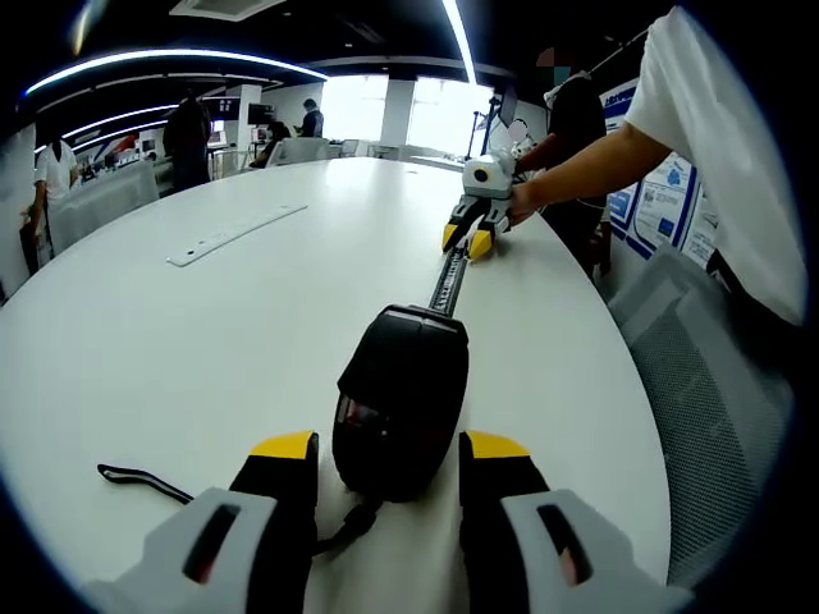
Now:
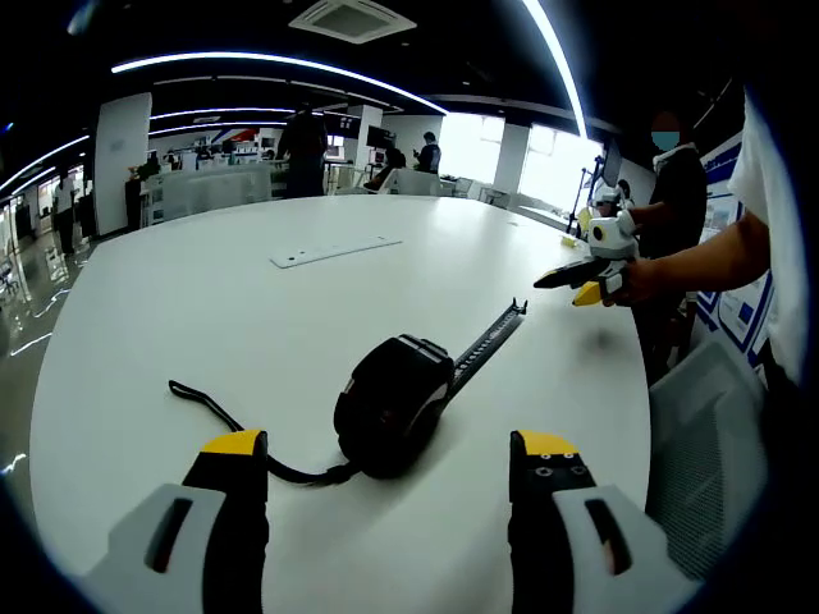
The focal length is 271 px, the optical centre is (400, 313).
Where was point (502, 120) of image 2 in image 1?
[385, 77]
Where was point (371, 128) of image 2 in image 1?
[251, 106]
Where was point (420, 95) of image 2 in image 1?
[299, 64]
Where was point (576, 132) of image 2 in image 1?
[465, 79]
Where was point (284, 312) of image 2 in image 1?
[197, 319]
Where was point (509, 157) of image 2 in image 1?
[395, 112]
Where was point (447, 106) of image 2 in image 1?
[327, 71]
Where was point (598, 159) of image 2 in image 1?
[492, 101]
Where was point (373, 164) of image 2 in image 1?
[256, 142]
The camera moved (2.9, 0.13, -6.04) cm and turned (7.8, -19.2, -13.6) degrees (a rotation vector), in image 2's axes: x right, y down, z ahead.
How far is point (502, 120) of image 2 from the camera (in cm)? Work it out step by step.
In image 1: (385, 77)
Lens distortion: too large to triangulate
Depth ≈ 460.9 cm
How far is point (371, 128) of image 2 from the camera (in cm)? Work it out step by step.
In image 1: (251, 106)
Lens distortion: too large to triangulate
Depth ≈ 343.4 cm
